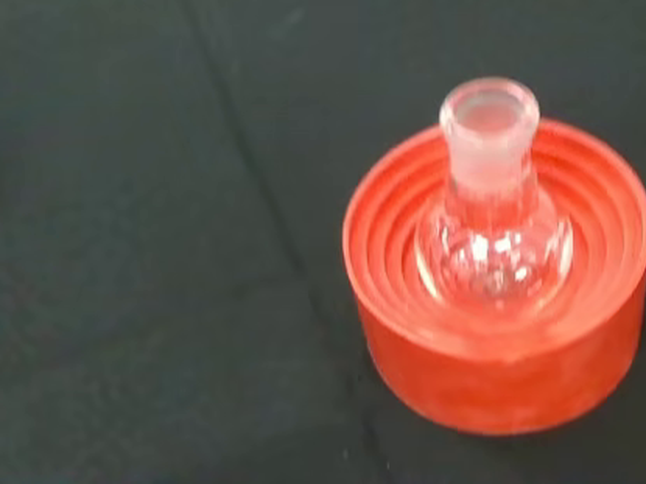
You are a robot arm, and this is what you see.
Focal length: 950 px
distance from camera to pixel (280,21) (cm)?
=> I'd say 45.2 centimeters.
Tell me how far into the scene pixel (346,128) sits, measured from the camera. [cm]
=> Its depth is about 39.9 centimeters.
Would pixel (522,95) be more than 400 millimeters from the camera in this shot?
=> no
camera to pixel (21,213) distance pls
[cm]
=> 40.1 centimeters.
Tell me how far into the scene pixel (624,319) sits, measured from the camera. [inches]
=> Roughly 10.7 inches.
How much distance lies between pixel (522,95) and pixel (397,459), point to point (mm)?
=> Estimated: 121 millimeters.
